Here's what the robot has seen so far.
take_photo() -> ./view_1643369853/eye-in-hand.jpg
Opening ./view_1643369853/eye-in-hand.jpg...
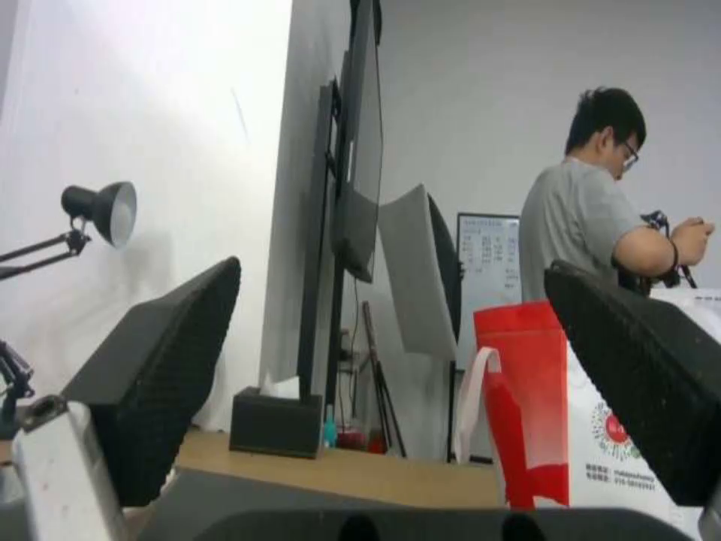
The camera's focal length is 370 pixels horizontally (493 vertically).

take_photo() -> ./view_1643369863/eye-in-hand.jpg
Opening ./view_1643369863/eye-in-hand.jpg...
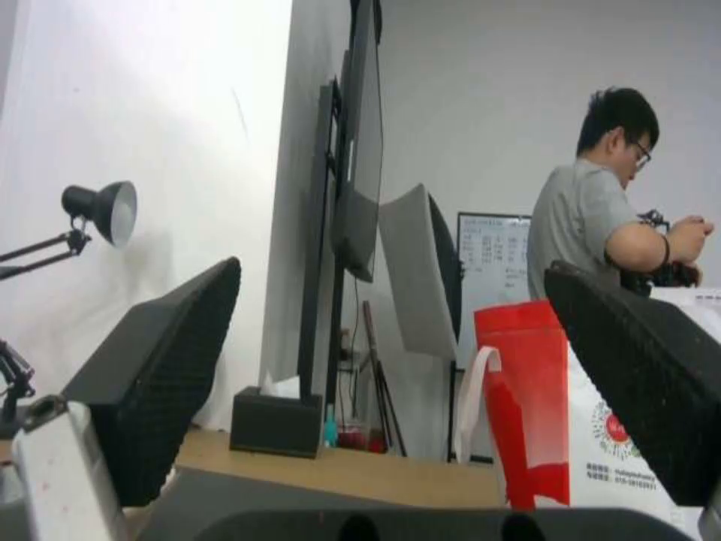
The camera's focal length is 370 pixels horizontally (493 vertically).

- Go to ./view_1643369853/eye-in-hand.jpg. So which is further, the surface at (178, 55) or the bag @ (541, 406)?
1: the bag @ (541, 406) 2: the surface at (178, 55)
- 2: the surface at (178, 55)
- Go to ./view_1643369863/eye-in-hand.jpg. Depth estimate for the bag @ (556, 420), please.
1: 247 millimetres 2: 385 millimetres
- 2: 385 millimetres
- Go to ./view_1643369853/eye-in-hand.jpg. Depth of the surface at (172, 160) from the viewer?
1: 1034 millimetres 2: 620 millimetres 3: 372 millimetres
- 1: 1034 millimetres
